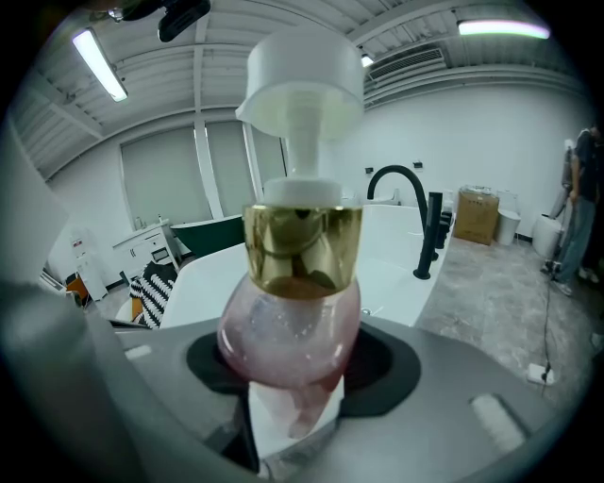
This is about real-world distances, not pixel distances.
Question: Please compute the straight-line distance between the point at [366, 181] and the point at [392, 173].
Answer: 0.68 m

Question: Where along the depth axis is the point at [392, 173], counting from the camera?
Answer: 2.65 m

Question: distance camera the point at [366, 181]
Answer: 3.22 m

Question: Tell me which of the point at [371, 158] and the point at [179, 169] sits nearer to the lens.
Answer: The point at [179, 169]

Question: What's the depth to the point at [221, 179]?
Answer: 2.58 m

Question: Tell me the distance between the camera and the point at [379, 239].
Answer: 1.17 m

